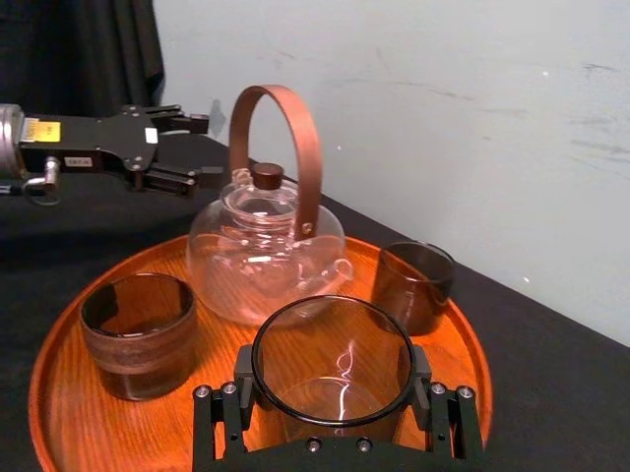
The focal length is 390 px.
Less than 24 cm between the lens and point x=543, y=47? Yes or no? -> no
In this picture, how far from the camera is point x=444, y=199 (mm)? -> about 467 mm
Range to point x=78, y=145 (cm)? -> about 30.8 cm
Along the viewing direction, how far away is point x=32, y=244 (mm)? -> about 421 mm
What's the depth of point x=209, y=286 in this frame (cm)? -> about 31.8 cm
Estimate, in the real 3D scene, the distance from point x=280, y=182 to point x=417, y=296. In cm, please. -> about 14.8 cm
